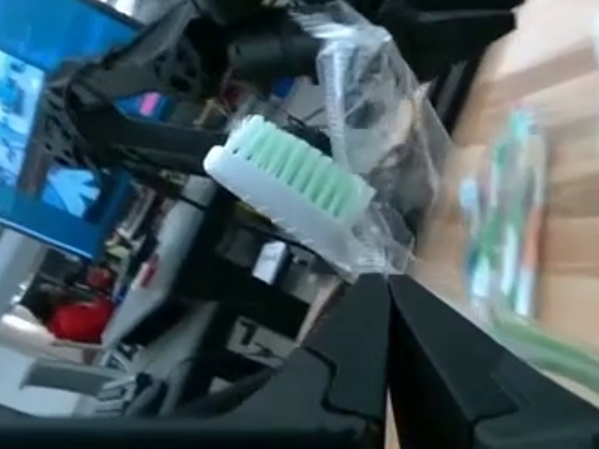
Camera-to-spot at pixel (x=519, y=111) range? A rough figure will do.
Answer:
52 cm.
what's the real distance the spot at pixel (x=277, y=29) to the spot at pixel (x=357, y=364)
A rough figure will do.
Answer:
The distance is about 37 cm.
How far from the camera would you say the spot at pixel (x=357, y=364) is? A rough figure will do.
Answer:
Around 7 cm.
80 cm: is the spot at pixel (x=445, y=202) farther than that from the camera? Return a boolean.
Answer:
false
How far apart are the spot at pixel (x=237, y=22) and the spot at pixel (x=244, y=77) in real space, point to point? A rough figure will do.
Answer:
Around 4 cm.
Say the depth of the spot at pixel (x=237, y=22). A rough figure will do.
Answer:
I'd say 41 cm.
